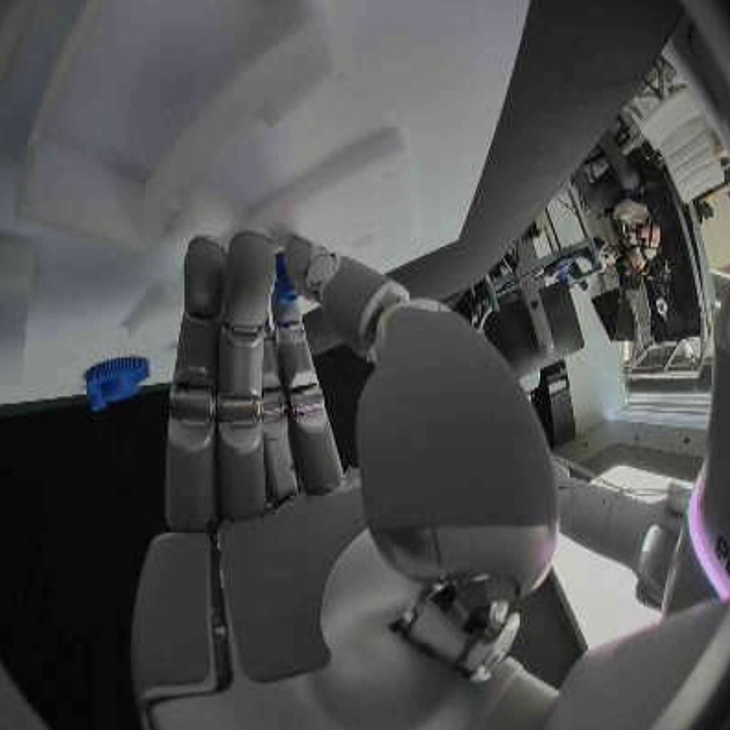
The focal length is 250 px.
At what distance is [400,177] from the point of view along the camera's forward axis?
0.336ft

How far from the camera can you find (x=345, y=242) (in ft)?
0.461

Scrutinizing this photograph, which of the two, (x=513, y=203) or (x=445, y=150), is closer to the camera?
(x=445, y=150)

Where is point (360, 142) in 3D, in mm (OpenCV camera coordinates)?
(-1, -64, 75)

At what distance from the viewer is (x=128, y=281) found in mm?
78

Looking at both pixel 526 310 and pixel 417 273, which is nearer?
pixel 417 273

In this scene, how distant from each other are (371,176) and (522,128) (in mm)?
94

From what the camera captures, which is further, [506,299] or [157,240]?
[506,299]

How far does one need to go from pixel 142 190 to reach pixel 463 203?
178 millimetres

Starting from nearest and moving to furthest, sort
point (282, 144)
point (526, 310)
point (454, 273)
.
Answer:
1. point (282, 144)
2. point (454, 273)
3. point (526, 310)

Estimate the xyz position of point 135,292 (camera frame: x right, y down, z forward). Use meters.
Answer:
(-0.114, -0.028, 0.088)

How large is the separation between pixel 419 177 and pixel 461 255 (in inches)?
8.32

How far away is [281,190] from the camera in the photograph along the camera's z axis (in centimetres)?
8.1

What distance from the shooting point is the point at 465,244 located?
0.256m

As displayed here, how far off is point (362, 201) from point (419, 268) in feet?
0.598

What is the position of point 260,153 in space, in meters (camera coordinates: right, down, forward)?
(-0.032, -0.054, 0.062)

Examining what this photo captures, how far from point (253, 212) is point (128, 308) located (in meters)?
0.090

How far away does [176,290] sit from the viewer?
4.13 inches

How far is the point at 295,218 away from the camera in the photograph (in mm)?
99

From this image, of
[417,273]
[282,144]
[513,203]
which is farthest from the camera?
[417,273]

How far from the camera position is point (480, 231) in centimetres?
23.1

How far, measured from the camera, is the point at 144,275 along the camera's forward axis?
82 millimetres
